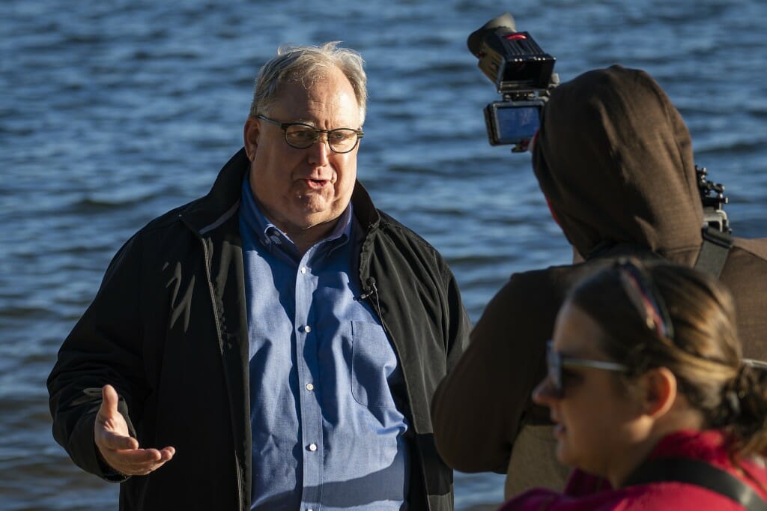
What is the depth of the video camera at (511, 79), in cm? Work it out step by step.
Edge pixels: (496, 16), (526, 151)
Actual size ≈ 19.8 cm
Size in the image = √((526 - 496)² + (151 - 16)²) = 138 px
Focal length ≈ 3070 px
Depth = focal length × actual size / size in the image = 3070 × 19.8 / 138 = 440.5 cm
